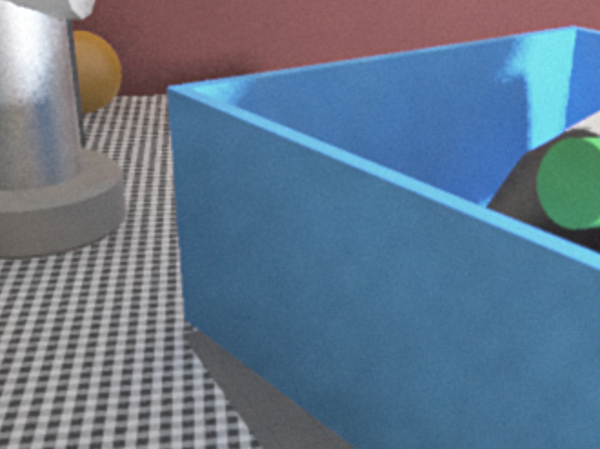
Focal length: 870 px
> What's the camera's distance to point (308, 146)?
around 326 mm
> Which is nearest the camera out of point (10, 102) and point (320, 300)?
point (320, 300)
> How far off is point (262, 269) from whoever took this picture?
around 375 mm
> In terms of distance to the camera, which is greater: point (233, 95) or point (479, 440)?
point (233, 95)
> Depth estimate for point (68, 208), please.
around 515 mm
> What's the distance between point (479, 440) and point (68, 208)?
around 310 mm
